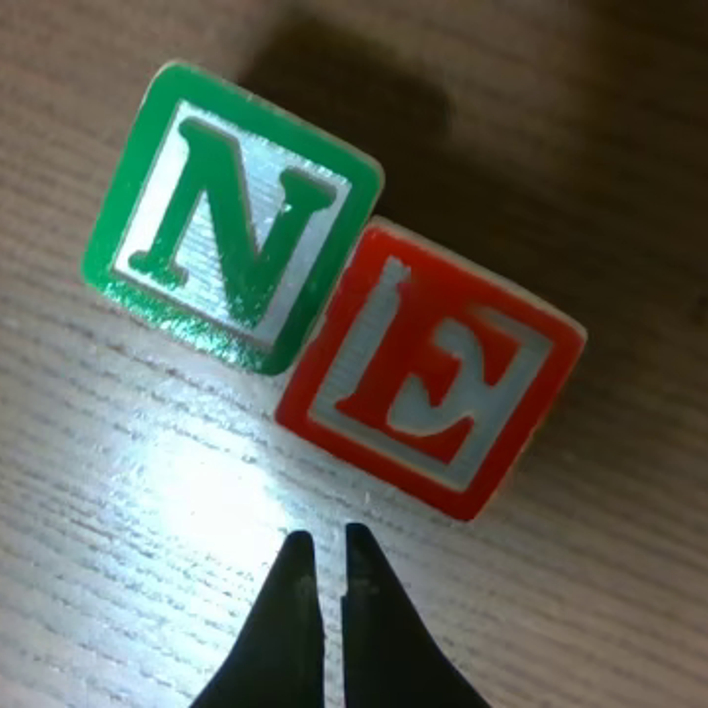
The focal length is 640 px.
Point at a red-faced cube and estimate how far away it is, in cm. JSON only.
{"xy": [437, 362], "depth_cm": 7.8}
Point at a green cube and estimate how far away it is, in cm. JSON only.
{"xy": [244, 189], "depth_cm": 7.6}
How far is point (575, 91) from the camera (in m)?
0.097
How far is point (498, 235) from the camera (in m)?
0.103
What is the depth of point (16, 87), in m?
0.106
